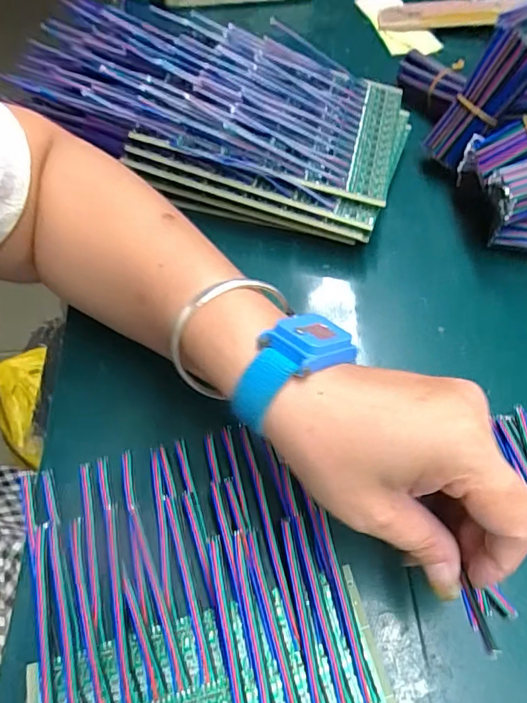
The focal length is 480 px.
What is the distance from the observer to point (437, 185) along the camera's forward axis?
453 millimetres

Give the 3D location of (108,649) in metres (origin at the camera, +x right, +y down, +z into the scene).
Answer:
(-0.076, 0.148, 0.224)

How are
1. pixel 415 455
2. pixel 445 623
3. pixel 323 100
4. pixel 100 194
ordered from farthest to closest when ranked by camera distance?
1. pixel 323 100
2. pixel 100 194
3. pixel 445 623
4. pixel 415 455

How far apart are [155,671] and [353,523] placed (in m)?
0.128

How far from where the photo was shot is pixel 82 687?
21.5 cm

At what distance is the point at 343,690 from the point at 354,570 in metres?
0.058

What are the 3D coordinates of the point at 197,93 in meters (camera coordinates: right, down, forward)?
(-0.046, -0.191, 0.405)

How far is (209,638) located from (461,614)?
13.2cm

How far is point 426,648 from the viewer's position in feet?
0.706

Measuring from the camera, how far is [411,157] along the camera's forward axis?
476 mm

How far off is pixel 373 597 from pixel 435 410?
12.8 cm

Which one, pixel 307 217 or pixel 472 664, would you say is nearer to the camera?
pixel 472 664

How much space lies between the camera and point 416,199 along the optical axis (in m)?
0.443

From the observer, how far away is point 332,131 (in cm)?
42.2

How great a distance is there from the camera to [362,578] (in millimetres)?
239

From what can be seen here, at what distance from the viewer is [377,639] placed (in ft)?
0.719

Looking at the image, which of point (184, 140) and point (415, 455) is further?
point (184, 140)

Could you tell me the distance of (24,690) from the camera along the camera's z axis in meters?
0.217

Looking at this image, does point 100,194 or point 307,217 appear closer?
point 100,194

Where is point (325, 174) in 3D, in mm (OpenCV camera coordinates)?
(51, -132, 390)

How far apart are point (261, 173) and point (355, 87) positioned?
165 mm

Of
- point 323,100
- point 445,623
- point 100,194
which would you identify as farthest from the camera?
point 323,100

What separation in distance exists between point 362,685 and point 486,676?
2.50 inches
